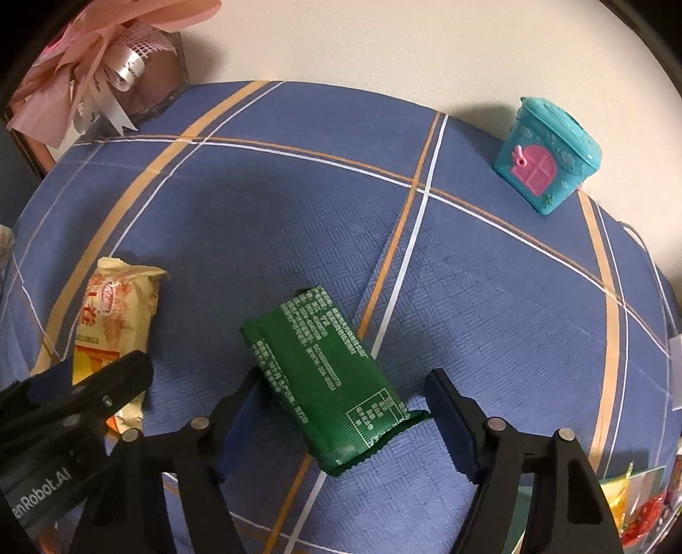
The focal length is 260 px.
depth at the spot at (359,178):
16.5 cm
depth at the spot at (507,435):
6.3 cm
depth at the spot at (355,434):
8.9 cm
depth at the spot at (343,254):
14.2 cm
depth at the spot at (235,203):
15.3 cm
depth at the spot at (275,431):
10.8 cm
